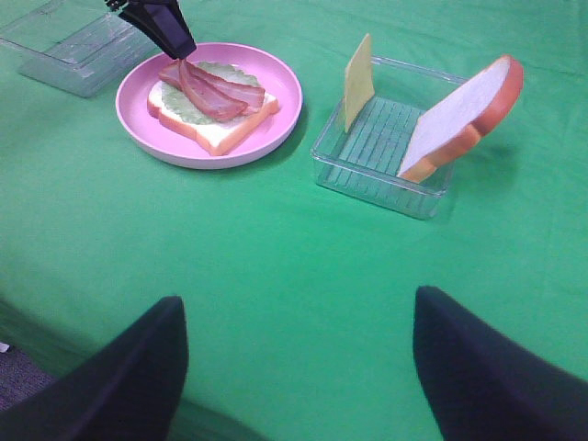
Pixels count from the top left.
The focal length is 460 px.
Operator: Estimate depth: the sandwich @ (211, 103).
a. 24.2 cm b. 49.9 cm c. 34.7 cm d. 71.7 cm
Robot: b
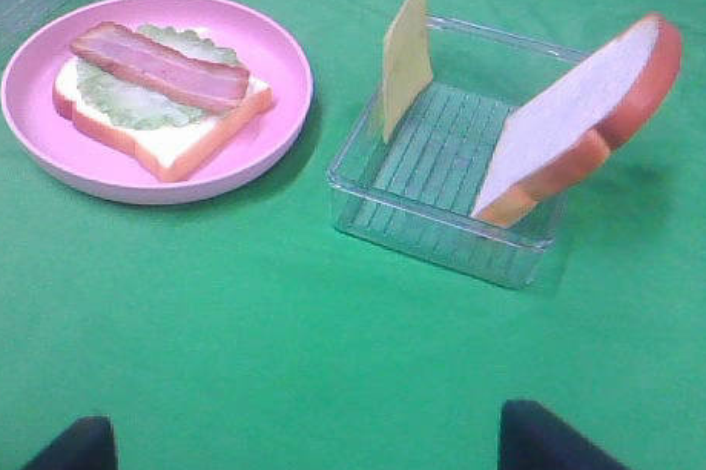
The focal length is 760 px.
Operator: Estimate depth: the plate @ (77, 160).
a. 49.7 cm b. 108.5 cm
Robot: a
